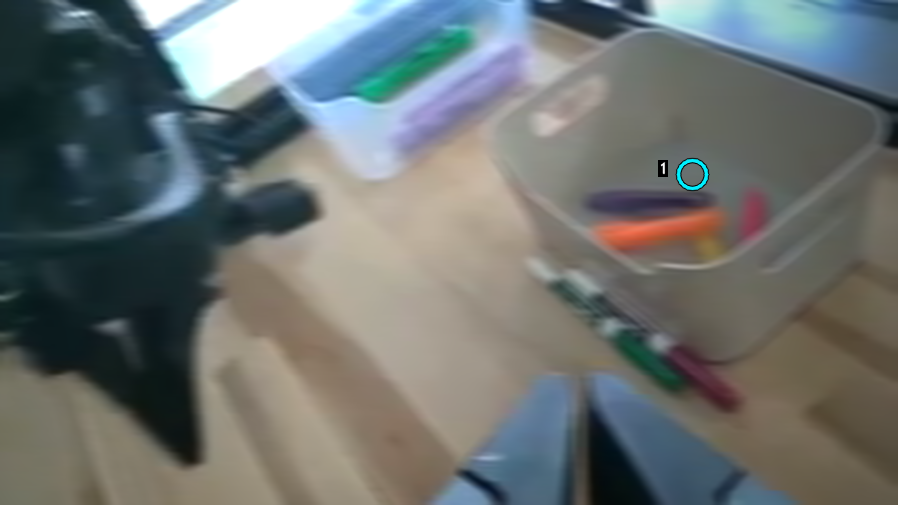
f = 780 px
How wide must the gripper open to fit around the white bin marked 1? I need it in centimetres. 22.0
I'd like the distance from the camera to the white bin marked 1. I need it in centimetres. 50.8
